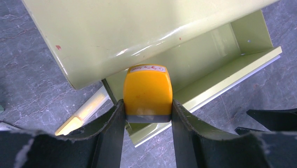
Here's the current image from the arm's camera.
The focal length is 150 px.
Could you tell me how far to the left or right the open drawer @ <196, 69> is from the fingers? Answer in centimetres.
7.7 cm to the right
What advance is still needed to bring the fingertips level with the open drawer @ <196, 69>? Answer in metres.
0.094 m
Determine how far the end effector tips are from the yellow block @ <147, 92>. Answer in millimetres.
25 mm
